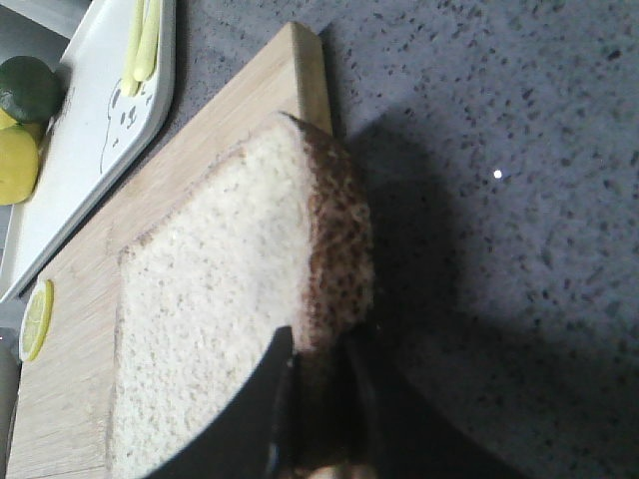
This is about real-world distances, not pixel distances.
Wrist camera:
Please estimate how far the spot at (71,229) lies from the spot at (553,426).
Answer: 39.1 centimetres
5.9 centimetres — is the spot at (553,426) closer than that to the camera?
Answer: nope
How far off is the spot at (303,166) from whoever took this picture?
Answer: Close to 11.5 centimetres.
